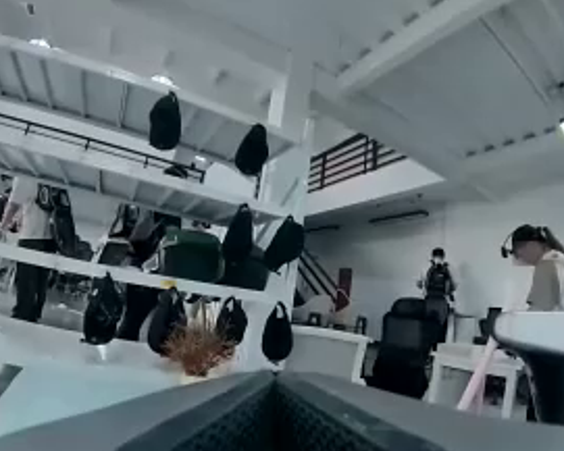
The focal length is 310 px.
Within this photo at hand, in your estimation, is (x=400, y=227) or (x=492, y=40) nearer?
(x=492, y=40)

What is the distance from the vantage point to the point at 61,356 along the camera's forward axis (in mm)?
1026

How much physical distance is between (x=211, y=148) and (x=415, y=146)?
218.0 centimetres

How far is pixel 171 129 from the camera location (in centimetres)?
125.3

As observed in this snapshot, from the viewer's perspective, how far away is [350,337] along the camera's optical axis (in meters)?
1.49

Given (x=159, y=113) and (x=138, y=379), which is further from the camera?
(x=159, y=113)

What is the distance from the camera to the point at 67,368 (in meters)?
0.91

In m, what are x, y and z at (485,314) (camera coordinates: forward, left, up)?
(3.681, -2.680, -1.172)

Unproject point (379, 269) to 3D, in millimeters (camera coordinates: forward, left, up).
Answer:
(5149, -1642, -733)

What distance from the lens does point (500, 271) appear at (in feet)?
12.10

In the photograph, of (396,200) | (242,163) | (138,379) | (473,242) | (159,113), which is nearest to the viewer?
(138,379)

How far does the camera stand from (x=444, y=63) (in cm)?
219.3

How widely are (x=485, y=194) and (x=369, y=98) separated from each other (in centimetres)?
231.5

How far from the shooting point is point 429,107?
2.77 metres

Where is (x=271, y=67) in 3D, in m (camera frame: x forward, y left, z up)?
(2.244, 0.071, 1.209)

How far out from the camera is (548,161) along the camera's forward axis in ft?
10.06

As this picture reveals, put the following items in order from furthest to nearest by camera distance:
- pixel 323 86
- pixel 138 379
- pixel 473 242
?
pixel 473 242 > pixel 323 86 > pixel 138 379

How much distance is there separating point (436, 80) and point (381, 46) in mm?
643

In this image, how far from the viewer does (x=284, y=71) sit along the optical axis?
2292 mm

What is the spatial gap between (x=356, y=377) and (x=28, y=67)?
2.23 meters

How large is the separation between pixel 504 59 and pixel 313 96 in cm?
156.0

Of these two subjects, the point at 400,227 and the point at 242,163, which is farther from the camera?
the point at 400,227

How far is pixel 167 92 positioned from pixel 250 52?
1.14 m
